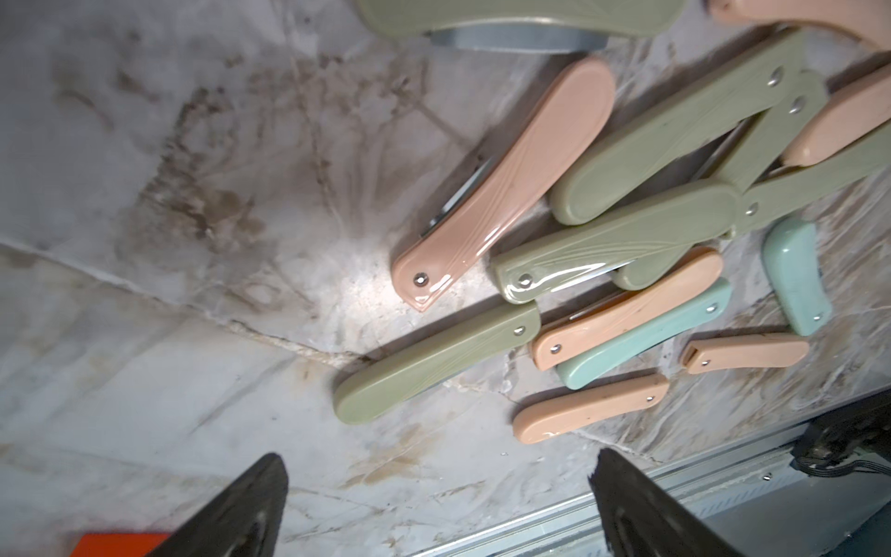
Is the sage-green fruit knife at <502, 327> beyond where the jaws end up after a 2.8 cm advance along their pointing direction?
yes
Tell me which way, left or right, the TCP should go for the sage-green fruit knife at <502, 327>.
right
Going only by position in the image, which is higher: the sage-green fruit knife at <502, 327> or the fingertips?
the sage-green fruit knife at <502, 327>
